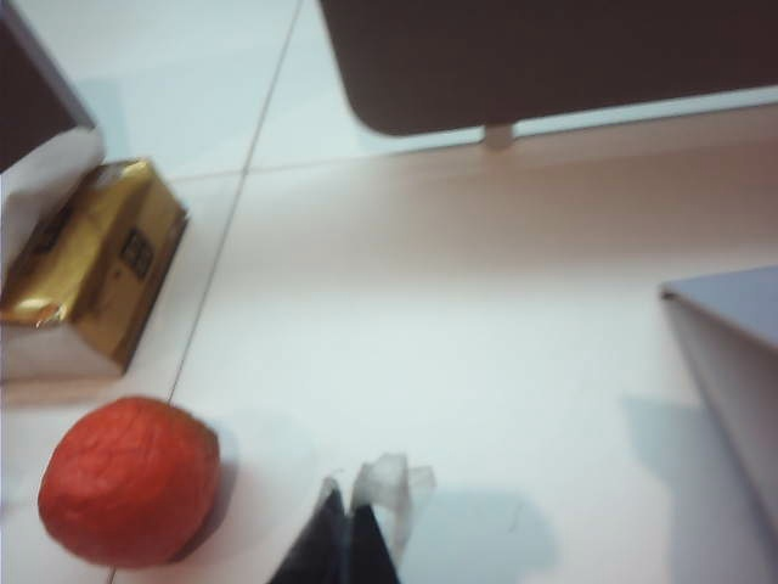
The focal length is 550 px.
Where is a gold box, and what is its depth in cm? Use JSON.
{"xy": [97, 263], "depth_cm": 32.3}
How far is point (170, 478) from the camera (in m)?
0.230
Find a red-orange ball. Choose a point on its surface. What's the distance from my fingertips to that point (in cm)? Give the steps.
Where the fingertips would meet: at (345, 515), depth ~ 9.5 cm
Red-orange ball: at (127, 479), depth ~ 22.1 cm
Forward = object depth - fingertip depth = 22.1 - 9.5 = 12.6 cm
Right of the fingertips ~ -9.9 cm
Down from the fingertips ~ 3.6 cm
Total distance = sqrt(forward**2 + right**2 + down**2) = sqrt(12.6**2 + (-9.9)**2 + 3.6**2) = 16.4 cm
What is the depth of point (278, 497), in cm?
27.6
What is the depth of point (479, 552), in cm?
24.2
